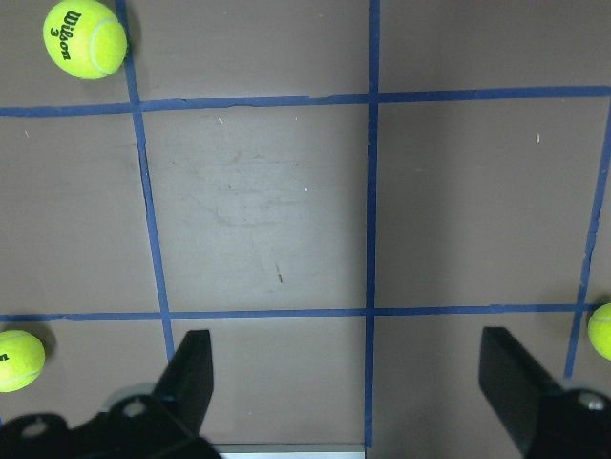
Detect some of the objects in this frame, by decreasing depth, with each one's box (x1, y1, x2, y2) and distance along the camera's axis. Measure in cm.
1. yellow tennis ball: [0, 330, 45, 392]; 49.6 cm
2. yellow tennis ball: [43, 0, 127, 79]; 37.8 cm

